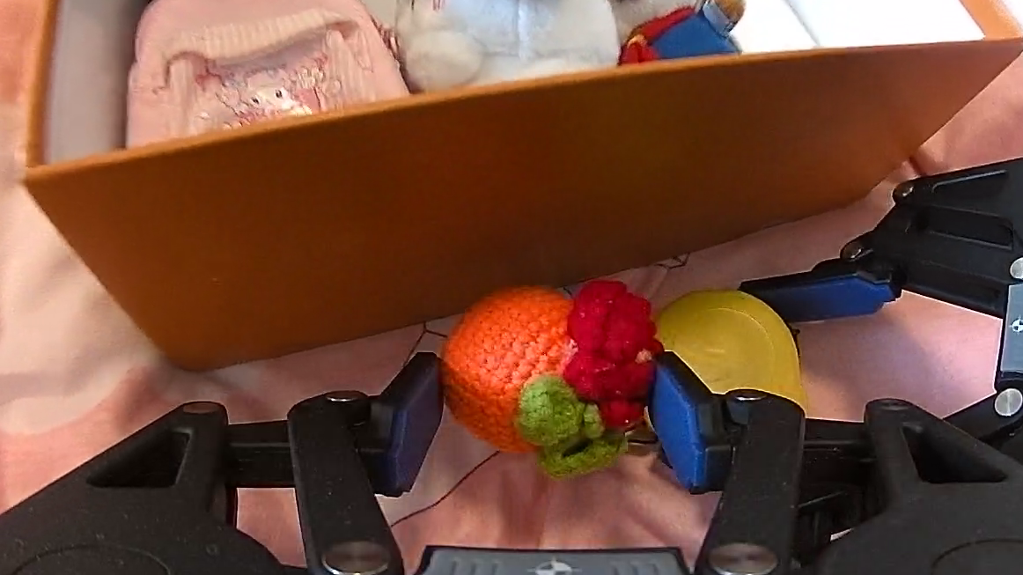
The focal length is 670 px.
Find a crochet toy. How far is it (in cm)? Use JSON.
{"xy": [524, 372], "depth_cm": 14.3}
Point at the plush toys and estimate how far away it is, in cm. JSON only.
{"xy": [506, 11], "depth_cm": 17.4}
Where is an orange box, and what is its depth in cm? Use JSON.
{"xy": [462, 205], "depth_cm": 14.3}
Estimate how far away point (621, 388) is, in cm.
14.1
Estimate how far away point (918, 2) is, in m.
0.232
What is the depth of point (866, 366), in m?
0.227
